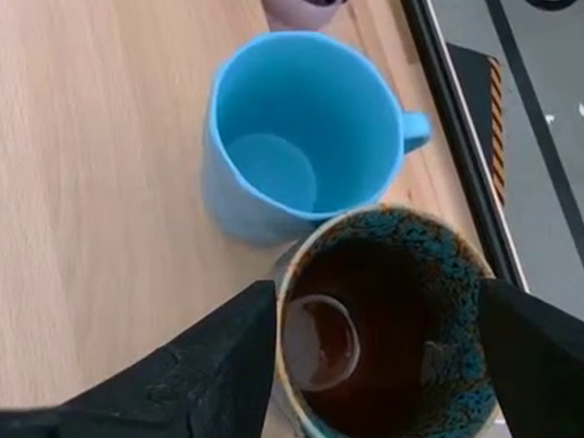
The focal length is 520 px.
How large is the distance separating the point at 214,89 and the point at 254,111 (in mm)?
70

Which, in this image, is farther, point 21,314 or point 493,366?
point 21,314

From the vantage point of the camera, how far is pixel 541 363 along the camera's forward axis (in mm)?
79

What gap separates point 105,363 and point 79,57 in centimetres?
16.8

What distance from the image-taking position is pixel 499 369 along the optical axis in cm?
9.4

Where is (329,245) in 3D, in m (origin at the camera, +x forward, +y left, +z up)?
(0.218, -0.016, -0.011)

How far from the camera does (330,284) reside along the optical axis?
274 mm

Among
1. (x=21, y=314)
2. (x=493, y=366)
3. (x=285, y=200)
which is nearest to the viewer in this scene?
(x=493, y=366)

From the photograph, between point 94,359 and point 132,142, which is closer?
point 94,359

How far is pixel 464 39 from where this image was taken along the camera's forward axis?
1722 mm

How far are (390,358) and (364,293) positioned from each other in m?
0.035

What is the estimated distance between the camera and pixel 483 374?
8.14 inches

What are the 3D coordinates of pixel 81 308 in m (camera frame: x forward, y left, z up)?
(0.270, 0.104, -0.044)

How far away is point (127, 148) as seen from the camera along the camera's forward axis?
0.974 feet

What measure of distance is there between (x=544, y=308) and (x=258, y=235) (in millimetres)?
196

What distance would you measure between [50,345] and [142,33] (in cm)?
18.2

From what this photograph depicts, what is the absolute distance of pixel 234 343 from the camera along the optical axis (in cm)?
7.7

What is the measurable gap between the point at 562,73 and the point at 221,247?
191.5cm

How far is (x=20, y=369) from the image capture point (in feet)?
0.839

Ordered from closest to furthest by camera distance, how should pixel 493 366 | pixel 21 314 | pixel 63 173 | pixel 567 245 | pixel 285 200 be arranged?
pixel 493 366, pixel 21 314, pixel 63 173, pixel 285 200, pixel 567 245

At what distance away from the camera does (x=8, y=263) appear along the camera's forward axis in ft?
0.872

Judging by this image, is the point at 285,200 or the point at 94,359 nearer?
the point at 94,359

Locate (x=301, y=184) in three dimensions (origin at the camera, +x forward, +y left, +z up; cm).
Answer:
(31.3, -0.6, 2.1)
